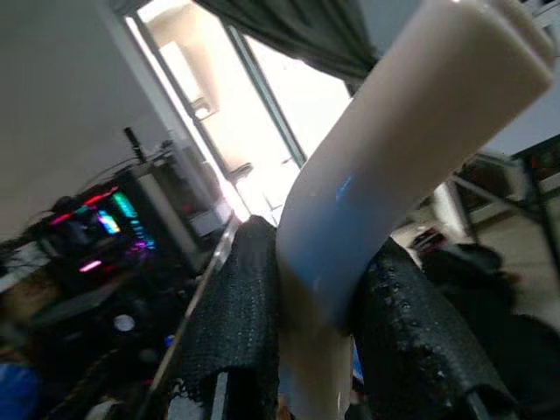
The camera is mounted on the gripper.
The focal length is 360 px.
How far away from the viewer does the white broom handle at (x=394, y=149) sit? Roughly 6.3 centimetres
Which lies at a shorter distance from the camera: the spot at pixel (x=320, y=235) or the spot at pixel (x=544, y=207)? The spot at pixel (x=320, y=235)
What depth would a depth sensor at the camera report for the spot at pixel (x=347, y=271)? Roughly 7.2 centimetres
